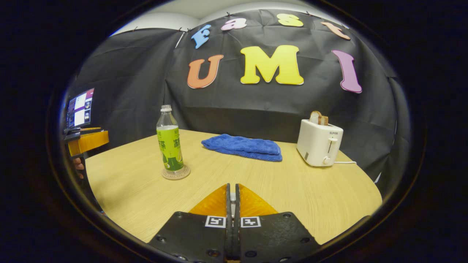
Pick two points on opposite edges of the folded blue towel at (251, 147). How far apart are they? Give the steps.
Actual span ≈ 35.3 cm
Opposite edges: (201, 141), (281, 152)
Apparent span = sqrt((281 - 201)^2 + (152 - 141)^2) = 81 px
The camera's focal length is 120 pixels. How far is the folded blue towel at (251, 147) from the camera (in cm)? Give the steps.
Depth = focal length * actual span / apparent span = 120 * 35.3 / 81 = 52.3 cm
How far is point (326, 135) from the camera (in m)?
0.294
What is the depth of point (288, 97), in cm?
53.2
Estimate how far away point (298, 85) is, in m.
0.484
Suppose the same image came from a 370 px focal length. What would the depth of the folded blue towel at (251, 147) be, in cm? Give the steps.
Depth = focal length * actual span / apparent span = 370 * 35.3 / 81 = 161.2 cm
